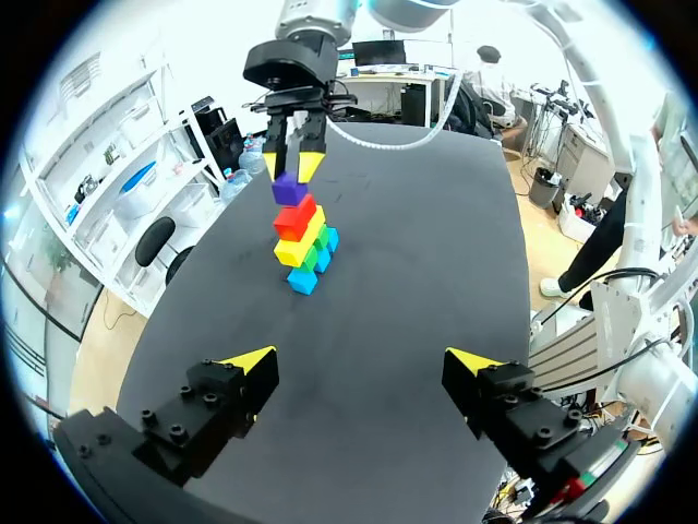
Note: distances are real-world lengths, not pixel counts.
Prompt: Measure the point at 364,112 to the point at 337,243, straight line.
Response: 106.3 in

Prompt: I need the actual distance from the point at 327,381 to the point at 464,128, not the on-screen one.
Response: 52.5 in

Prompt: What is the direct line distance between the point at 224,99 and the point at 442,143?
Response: 87.6 in

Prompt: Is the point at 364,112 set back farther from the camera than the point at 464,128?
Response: Yes

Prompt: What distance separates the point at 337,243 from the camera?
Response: 15.5 in

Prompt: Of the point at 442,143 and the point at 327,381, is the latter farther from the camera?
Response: No

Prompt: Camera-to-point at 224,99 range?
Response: 59.5 in

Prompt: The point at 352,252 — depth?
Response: 14.9 in

